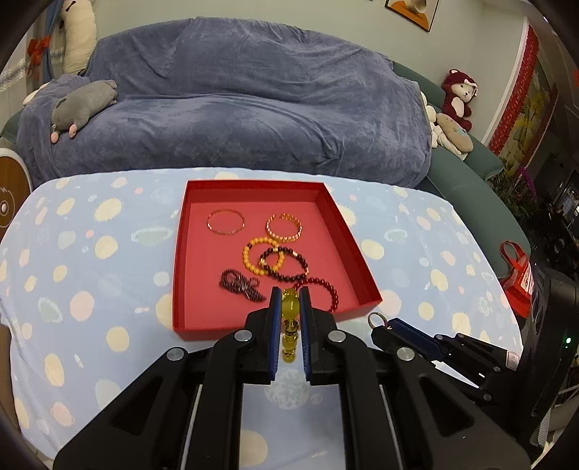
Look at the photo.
Question: Looking at this photo, what's the depth of the point at (385,252)?
Answer: 384 mm

Question: Would you say the point at (262,227) or the point at (368,110) is farther from the camera?
Answer: the point at (368,110)

Question: How far is the point at (411,219) away from the point at (423,169)?
Answer: 821 mm

Question: From the point at (385,252), how far is the point at (138,84)?
Answer: 1462 mm

Question: How far is the point at (138,84) from where the picture was taken?
Answer: 840 mm

